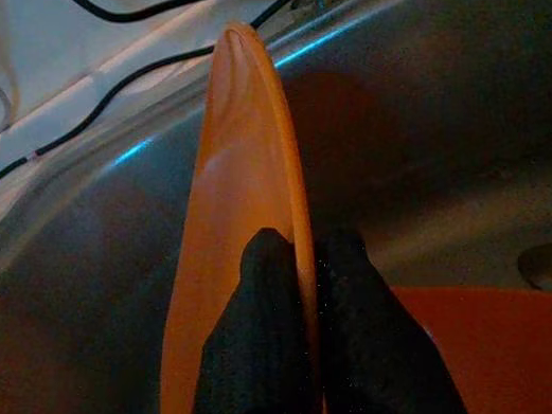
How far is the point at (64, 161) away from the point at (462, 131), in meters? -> 0.298 m
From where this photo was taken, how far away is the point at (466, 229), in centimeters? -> 29.9 cm
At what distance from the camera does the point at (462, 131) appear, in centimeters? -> 27.5 cm
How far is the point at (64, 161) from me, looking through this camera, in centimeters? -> 33.7 cm
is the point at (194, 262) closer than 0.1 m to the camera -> No
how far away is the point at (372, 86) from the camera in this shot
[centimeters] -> 26.1 cm
